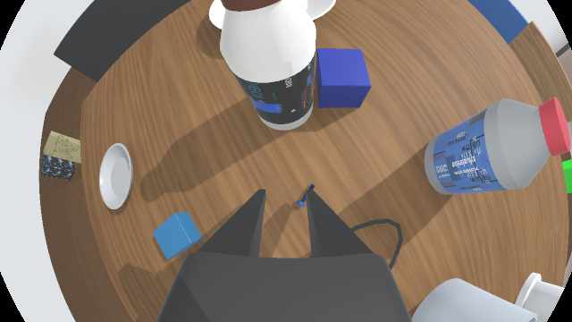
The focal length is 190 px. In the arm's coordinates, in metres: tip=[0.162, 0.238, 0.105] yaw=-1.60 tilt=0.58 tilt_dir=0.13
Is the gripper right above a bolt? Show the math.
Bolt: at (303, 198)
Where the gripper would land: (288, 192)
Gap right in the image ≈ 0.012 m
Gap up in the image ≈ -0.005 m
Image right, in the arm's axes = (cos(yaw), sin(yaw)) = (cos(-1.60), sin(-1.60)) = (-0.029, -1.000)
Image up, in the arm's axes = (-sin(yaw), cos(yaw)) = (1.000, -0.029)
Move = gap right × image right + gap up × image up = 0.012 × (-0.029, -1.000) + (-0.005) × (1.000, -0.029) = (-0.005, -0.012) m
Goal = tip + move = (0.162, 0.238) + (-0.005, -0.012) = (0.157, 0.226) m
Distance to move = √((-0.005)² + (-0.012)²) = 0.013 m
Lined up (within 0.02 m)? 0.013 < 0.02, so yes
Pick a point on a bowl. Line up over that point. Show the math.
Bowl: at (115, 176)
Where the gripper would land: (288, 192)
Gap right in the image ≈ -0.221 m
Gap up in the image ≈ 0.008 m
Image right, in the arm's axes = (cos(yaw), sin(yaw)) = (cos(-1.60), sin(-1.60)) = (-0.029, -1.000)
Image up, in the arm's axes = (-sin(yaw), cos(yaw)) = (1.000, -0.029)
Move = gap right × image right + gap up × image up = -0.221 × (-0.029, -1.000) + 0.008 × (1.000, -0.029) = (0.014, 0.221) m
Goal = tip + move = (0.162, 0.238) + (0.014, 0.221) = (0.176, 0.459) m
Distance to move = √(0.014² + 0.221²) = 0.221 m
Lined up before the move (within 0.02 m)? 0.221 ≥ 0.02, so no
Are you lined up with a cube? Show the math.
Cube: at (340, 78)
Where the gripper would land: (288, 192)
Gap right in the image ≈ 0.043 m
Gap up in the image ≈ 0.080 m
Image right, in the arm's axes = (cos(yaw), sin(yaw)) = (cos(-1.60), sin(-1.60)) = (-0.029, -1.000)
Image up, in the arm's axes = (-sin(yaw), cos(yaw)) = (1.000, -0.029)
Move = gap right × image right + gap up × image up = 0.043 × (-0.029, -1.000) + 0.080 × (1.000, -0.029) = (0.079, -0.045) m
Goal = tip + move = (0.162, 0.238) + (0.079, -0.045) = (0.241, 0.193) m
Distance to move = √(0.079² + (-0.045)²) = 0.091 m
Lined up (within 0.02 m)? 0.091 ≥ 0.02, so no
